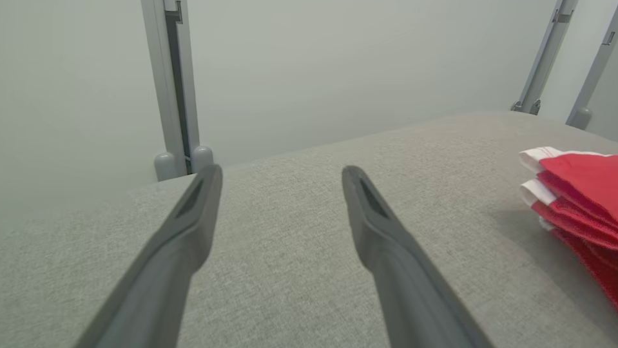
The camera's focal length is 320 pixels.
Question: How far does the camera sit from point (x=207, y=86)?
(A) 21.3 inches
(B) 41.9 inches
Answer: A

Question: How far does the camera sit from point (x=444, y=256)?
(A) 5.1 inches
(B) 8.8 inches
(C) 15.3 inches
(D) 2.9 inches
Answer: B

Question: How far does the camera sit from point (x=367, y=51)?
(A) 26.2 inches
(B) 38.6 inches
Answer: A

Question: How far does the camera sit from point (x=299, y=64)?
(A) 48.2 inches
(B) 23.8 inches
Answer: B

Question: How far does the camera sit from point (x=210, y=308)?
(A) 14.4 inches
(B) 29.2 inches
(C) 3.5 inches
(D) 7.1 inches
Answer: D

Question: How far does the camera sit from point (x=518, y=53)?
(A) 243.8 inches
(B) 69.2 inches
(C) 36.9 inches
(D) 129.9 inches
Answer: C

